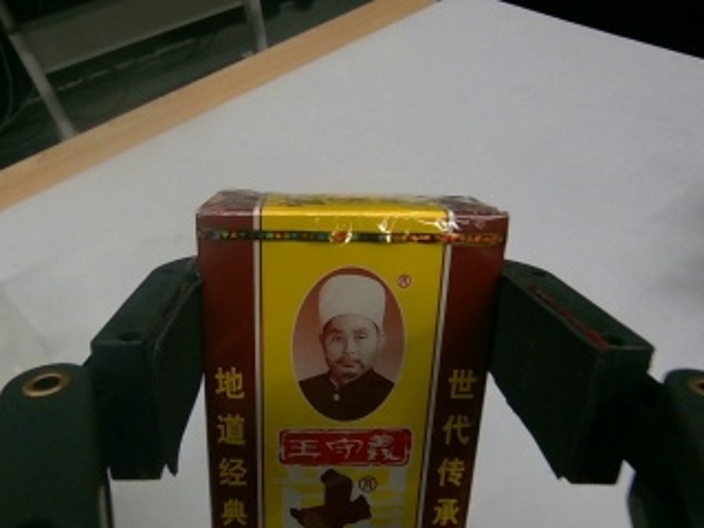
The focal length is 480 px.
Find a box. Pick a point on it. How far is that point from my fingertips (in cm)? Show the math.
Where the fingertips would meet: pixel (340, 296), depth ≈ 11.4 cm
Box: pixel (348, 280), depth ≈ 8.7 cm
Ahead = object depth - fingertip depth = 8.7 - 11.4 = -2.7 cm
Right of the fingertips ≈ -0.1 cm
Down from the fingertips ≈ -0.5 cm
Straight-line distance = sqrt(ahead^2 + right^2 + down^2) = sqrt((-2.7)^2 + (-0.1)^2 + (-0.5)^2) = 2.7 cm
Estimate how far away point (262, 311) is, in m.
0.09
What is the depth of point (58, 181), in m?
0.39
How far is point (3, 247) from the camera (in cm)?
32.8
